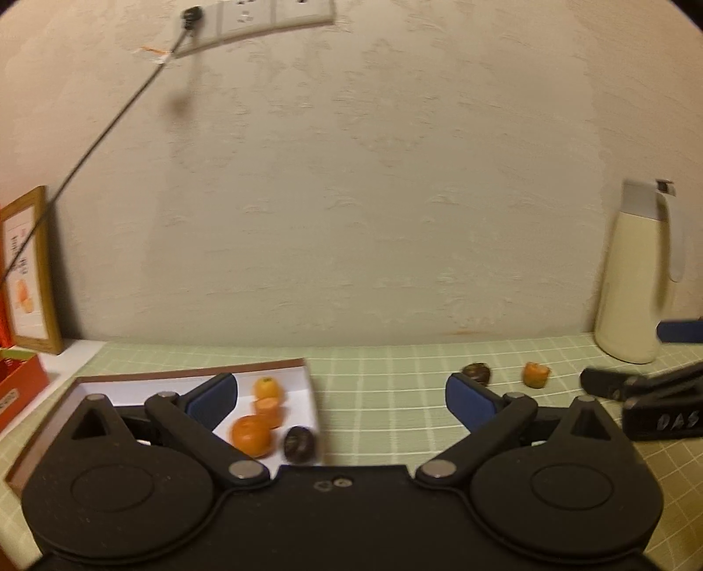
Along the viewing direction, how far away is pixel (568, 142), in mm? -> 379 mm
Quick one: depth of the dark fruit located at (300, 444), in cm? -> 26.8 cm
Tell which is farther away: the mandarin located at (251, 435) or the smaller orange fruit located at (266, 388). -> the smaller orange fruit
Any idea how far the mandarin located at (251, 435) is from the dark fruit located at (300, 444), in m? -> 0.046 m
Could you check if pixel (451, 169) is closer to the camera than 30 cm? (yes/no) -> no
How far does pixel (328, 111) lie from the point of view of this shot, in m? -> 0.400 m
